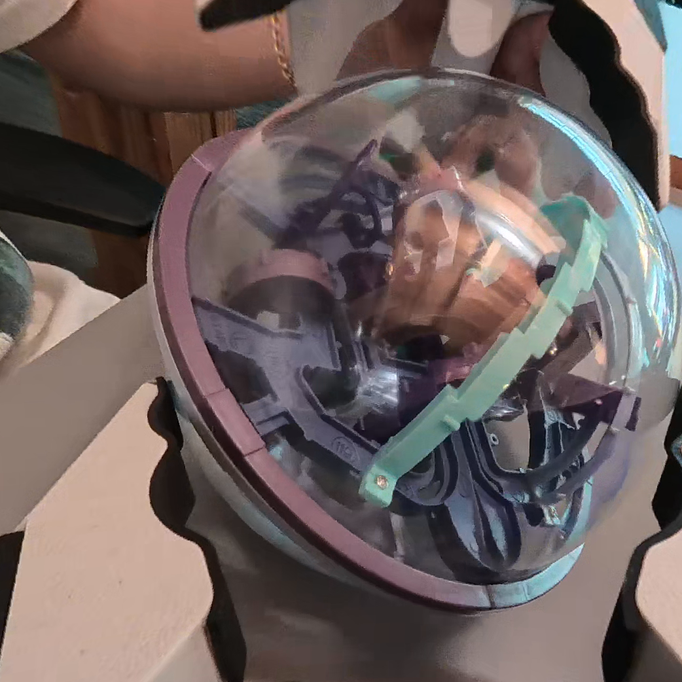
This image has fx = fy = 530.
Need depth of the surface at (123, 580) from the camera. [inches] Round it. roughly 3 inches
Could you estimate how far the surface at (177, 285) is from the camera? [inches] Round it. roughly 5 inches
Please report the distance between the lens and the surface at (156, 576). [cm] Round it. roughly 7 centimeters
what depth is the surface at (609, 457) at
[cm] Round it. roughly 11 centimeters
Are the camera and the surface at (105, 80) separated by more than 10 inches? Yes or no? yes
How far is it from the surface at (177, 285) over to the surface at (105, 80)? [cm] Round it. roughly 34 centimeters
